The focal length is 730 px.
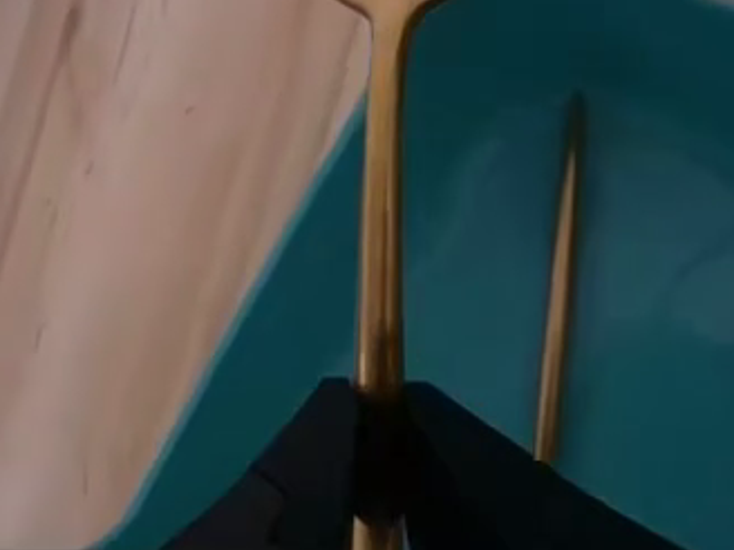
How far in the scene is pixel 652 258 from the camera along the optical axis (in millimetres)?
181

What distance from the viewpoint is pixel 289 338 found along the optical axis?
0.206 m

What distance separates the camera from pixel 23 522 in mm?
244

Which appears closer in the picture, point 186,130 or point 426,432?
point 426,432

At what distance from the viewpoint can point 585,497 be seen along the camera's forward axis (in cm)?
7.1

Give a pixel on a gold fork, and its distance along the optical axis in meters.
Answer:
[383,155], 0.098 meters

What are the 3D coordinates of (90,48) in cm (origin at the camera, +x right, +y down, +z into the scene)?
(-9.9, -8.1, 25.6)

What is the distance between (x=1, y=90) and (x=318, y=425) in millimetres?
244

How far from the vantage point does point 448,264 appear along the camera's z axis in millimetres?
198

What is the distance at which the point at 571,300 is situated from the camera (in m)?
0.186

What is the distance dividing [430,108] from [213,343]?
3.81 inches

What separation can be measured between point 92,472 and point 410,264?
0.129 metres

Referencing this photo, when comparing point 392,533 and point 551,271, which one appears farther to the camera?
point 551,271

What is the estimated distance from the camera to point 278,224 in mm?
220

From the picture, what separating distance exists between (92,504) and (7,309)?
0.079 m

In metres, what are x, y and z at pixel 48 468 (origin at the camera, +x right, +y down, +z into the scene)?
(-0.111, 0.067, 0.243)

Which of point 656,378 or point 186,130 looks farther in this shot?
point 186,130

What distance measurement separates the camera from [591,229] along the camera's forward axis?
0.186 meters
